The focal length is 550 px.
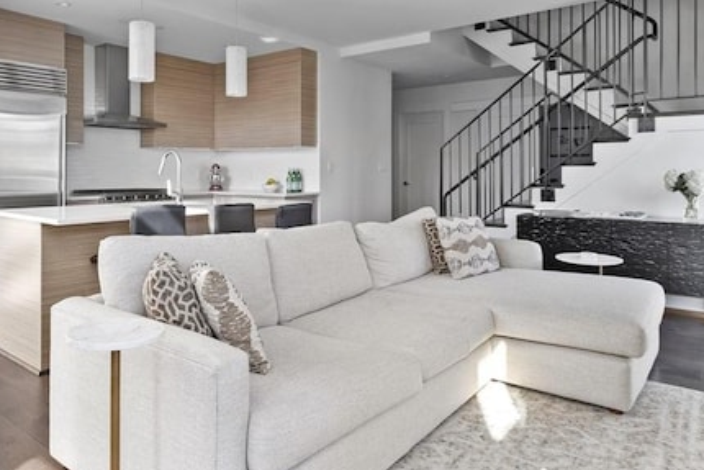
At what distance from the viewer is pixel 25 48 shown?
193 inches

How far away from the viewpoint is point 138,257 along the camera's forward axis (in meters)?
2.05

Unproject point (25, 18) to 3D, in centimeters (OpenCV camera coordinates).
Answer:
(-306, -203, 486)

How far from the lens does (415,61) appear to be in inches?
275

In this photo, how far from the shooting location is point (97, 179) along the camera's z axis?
632 centimetres

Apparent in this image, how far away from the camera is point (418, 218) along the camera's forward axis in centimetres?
391

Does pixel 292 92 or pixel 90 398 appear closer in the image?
pixel 90 398

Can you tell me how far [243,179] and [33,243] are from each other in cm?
432

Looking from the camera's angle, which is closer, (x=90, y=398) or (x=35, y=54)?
(x=90, y=398)

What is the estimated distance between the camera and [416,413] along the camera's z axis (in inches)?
91.3

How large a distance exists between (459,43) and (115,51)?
4084 millimetres

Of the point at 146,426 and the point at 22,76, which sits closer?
the point at 146,426

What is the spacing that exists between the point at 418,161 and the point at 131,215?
264 inches

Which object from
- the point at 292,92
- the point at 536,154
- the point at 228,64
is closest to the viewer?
the point at 228,64

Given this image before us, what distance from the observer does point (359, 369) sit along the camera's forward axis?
1973 millimetres

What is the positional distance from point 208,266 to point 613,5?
5.93 metres

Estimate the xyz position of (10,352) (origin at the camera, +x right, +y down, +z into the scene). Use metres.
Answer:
(-2.16, 0.74, 3.41)

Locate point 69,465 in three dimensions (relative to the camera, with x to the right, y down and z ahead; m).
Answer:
(-1.05, 0.85, 2.03)

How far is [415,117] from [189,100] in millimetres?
4128

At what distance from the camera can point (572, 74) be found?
5985mm

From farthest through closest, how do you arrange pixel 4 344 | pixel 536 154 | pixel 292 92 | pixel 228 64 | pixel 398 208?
pixel 398 208 → pixel 536 154 → pixel 292 92 → pixel 228 64 → pixel 4 344

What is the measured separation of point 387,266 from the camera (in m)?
3.40

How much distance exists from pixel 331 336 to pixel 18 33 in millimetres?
4502
